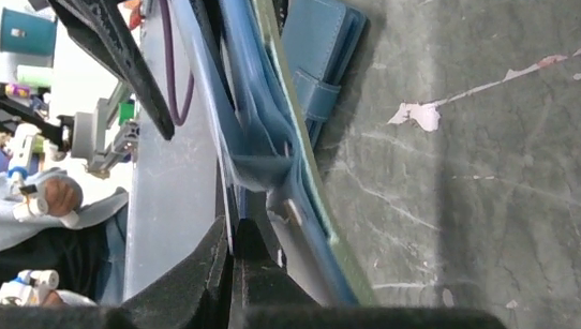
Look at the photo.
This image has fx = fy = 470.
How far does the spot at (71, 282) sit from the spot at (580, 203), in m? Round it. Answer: roughly 1.10 meters
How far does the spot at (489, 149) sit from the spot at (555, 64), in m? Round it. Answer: roughly 0.04 meters
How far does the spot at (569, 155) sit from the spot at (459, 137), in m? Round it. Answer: roughly 0.05 meters
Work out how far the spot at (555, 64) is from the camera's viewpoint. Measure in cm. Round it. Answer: roughly 17 centimeters
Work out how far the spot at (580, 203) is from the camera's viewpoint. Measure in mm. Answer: roughly 156 millimeters
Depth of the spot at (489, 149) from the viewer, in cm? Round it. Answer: roughly 19 centimeters
